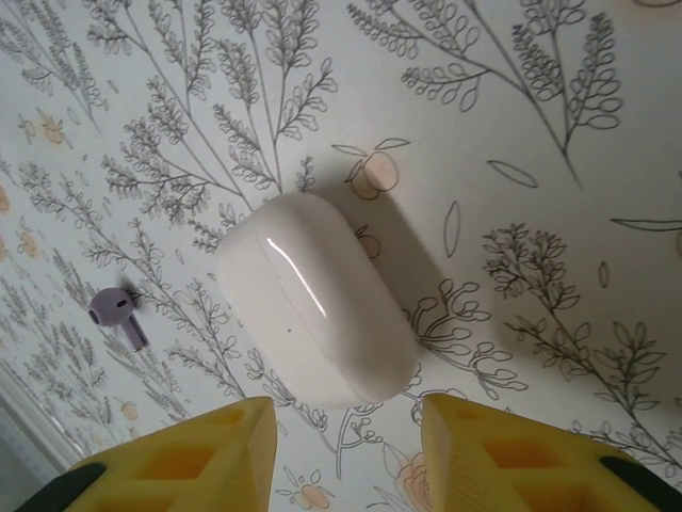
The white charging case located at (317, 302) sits one hundred millimetres from the camera.
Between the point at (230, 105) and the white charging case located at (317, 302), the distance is fifty-nine millimetres.
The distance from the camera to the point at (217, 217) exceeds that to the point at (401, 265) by twenty-four millimetres.
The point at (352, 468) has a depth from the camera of one hundred fifty-three millimetres.
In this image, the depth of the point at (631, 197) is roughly seventy-nine millimetres.
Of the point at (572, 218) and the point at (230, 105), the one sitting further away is the point at (230, 105).
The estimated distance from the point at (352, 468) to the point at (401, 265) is eighty-nine millimetres.
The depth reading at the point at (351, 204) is one hundred eight millimetres.
